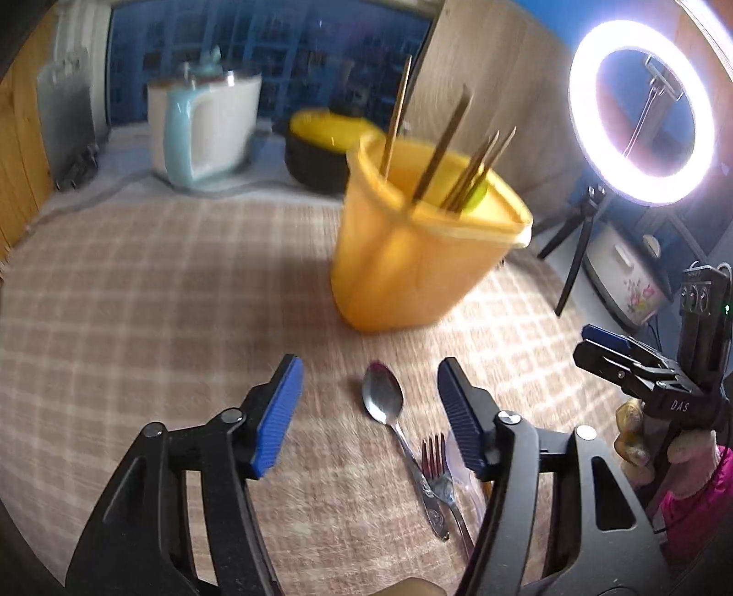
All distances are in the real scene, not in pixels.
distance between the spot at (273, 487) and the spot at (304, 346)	11.8 centimetres
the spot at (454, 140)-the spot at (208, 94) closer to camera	The spot at (208, 94)
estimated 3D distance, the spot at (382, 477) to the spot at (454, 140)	52.3 centimetres
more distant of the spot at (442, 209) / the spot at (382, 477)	The spot at (442, 209)
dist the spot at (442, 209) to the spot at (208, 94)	29.2 centimetres
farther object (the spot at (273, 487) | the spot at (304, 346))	The spot at (304, 346)
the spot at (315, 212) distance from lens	34.6 centimetres
